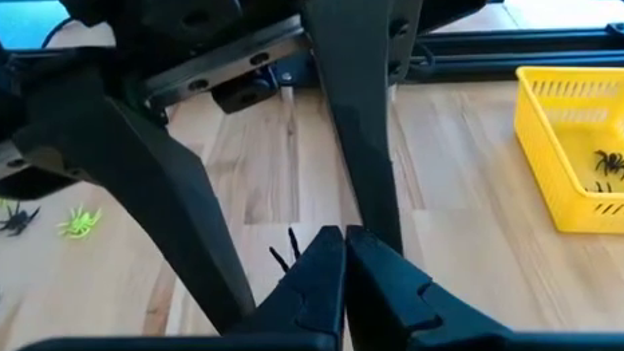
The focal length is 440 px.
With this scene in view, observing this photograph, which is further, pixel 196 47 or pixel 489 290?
pixel 489 290

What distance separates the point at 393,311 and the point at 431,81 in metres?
0.435

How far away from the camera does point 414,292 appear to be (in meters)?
0.071

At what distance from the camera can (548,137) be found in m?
0.330

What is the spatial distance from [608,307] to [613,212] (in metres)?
0.063

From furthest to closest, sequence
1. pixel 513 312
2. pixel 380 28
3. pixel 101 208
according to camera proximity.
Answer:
pixel 101 208
pixel 513 312
pixel 380 28

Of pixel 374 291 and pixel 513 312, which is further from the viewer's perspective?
pixel 513 312

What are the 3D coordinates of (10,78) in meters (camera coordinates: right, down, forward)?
(-0.082, -0.026, 0.116)

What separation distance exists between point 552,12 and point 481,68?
7.06 inches

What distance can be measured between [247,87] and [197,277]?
0.225 ft

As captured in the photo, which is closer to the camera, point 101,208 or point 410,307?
point 410,307

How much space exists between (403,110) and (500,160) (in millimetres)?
104

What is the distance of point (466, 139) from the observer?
15.96 inches

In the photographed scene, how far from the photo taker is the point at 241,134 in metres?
0.415

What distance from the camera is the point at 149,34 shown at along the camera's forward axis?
11.7 centimetres

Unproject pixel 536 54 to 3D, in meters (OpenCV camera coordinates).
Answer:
(0.250, -0.135, 0.485)

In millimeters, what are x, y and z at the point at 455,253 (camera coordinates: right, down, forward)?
(104, 57, 318)

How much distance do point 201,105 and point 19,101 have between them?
1.124ft

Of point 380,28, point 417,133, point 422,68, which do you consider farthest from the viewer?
point 422,68

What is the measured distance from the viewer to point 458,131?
413 mm

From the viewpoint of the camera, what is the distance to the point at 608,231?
12.66 inches

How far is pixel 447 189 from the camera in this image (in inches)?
14.26

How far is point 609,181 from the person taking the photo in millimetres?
361
